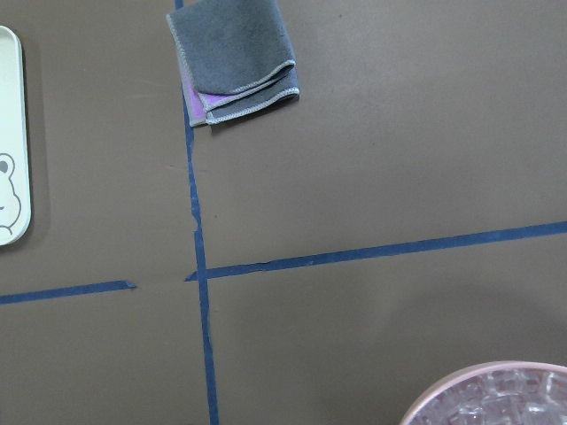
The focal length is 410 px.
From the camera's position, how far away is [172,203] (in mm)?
429

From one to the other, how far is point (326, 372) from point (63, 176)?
0.35 metres

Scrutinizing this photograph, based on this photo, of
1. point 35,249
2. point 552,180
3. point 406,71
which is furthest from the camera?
point 35,249

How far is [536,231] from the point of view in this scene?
367 millimetres

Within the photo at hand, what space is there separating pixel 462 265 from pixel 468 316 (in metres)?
0.05

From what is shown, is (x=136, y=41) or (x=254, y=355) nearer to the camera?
(x=254, y=355)

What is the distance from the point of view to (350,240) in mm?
394

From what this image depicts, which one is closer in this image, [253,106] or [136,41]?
[253,106]

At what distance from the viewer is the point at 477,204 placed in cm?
37.9

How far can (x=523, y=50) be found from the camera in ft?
1.27

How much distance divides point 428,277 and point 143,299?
0.929 feet

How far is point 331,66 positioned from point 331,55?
1.2 centimetres

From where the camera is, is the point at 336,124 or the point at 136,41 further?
the point at 136,41

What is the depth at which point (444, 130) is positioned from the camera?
39.2 centimetres

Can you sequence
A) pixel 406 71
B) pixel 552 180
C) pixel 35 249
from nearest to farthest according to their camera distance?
pixel 552 180 → pixel 406 71 → pixel 35 249

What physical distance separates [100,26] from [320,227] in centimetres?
34.4

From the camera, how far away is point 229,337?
0.40 meters

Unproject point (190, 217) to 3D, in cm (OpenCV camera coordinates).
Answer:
(-9.7, 0.6, 42.4)

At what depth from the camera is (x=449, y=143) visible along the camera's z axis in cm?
39.0

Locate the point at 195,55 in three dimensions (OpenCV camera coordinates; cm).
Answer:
(-9.4, -16.5, 43.2)

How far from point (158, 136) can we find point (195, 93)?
62mm

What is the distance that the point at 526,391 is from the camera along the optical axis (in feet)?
0.97

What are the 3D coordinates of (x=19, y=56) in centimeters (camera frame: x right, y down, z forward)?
(-30.6, -17.9, 47.0)
